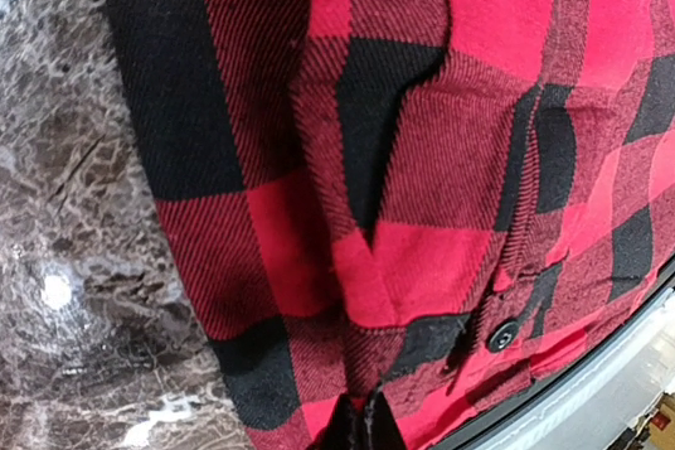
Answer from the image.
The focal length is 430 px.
Would a small pan to the left move the black button located at [503, 335] closer to the edge of the picture?
A: no
B: yes
B

To tow the black button located at [503, 335] toward the nearer side edge of the picture, do you pull it right?
A: no
B: yes
B

